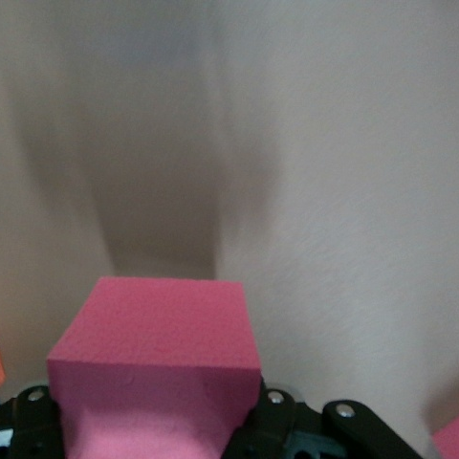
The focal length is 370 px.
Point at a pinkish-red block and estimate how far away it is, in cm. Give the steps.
Pixel: (154, 365)
Edges: (48, 368), (259, 368)
Size in pixels = 259 - 48 = 211 px
Actual size ≈ 5.7 cm
Distance from the camera = focal length × actual size / size in pixels = 370 × 5.7 / 211 = 10.0 cm
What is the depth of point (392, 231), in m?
0.203
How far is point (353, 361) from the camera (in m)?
0.227
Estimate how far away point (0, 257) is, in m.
0.245
